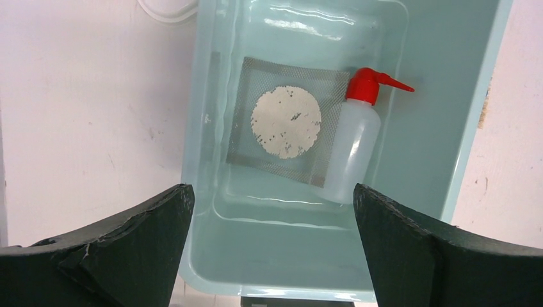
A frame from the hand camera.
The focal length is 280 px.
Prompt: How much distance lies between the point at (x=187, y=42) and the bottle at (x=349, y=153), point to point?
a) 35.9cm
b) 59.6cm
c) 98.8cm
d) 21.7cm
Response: d

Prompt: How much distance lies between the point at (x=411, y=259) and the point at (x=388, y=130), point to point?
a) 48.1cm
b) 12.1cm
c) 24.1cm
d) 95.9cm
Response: c

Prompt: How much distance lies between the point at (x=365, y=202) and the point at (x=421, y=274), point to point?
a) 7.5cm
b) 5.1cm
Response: b

